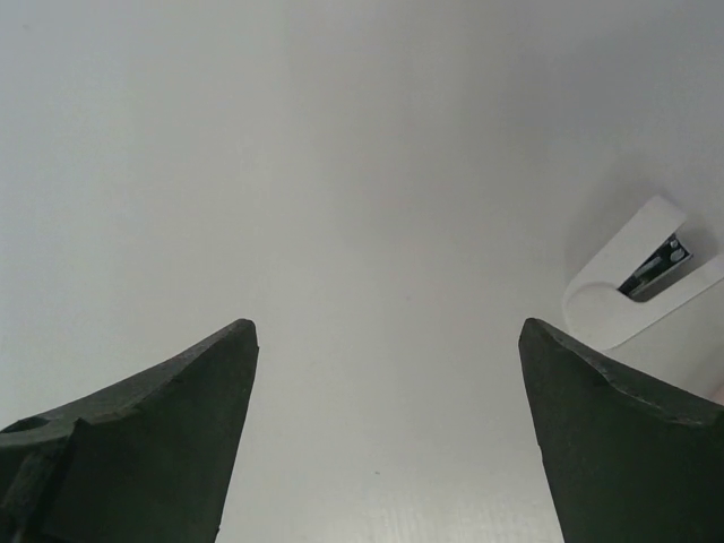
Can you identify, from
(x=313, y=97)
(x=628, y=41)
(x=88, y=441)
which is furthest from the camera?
(x=313, y=97)

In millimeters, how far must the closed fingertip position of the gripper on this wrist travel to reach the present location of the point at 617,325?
101

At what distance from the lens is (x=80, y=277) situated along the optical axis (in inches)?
15.03

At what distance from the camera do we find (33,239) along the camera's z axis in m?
0.413

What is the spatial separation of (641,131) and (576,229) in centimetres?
5.1

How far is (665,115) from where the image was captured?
0.204m

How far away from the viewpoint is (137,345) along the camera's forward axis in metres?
0.349

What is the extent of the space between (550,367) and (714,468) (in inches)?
2.36

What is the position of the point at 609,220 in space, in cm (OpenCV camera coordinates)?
(11.2, -2.3, 21.2)

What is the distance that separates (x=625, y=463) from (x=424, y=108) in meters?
0.215

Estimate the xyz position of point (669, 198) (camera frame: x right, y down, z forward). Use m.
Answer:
(0.134, -0.032, 0.202)

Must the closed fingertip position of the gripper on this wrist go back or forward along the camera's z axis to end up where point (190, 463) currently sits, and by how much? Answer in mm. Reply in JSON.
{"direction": "back", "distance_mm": 48}

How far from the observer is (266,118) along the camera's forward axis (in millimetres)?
308

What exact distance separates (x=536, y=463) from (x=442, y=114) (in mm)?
179

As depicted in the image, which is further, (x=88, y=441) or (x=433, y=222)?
(x=433, y=222)

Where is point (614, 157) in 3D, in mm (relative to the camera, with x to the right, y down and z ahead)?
(115, -52, 213)

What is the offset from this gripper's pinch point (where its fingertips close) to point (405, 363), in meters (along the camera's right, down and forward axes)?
(0.015, 0.031, 0.106)

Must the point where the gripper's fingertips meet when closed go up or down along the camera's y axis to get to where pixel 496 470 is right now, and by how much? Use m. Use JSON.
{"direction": "down", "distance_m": 0.079}

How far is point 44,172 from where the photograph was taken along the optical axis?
41.2 cm

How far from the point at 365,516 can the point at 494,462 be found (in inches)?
3.13

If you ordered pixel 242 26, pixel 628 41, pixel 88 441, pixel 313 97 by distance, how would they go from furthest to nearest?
pixel 242 26, pixel 313 97, pixel 628 41, pixel 88 441

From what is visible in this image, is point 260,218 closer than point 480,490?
No

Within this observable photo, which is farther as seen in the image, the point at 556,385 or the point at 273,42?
the point at 273,42

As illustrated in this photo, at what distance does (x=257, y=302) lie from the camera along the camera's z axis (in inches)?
11.92

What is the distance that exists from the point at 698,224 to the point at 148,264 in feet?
1.080

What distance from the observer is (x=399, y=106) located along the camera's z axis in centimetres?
26.5

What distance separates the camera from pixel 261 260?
303 millimetres
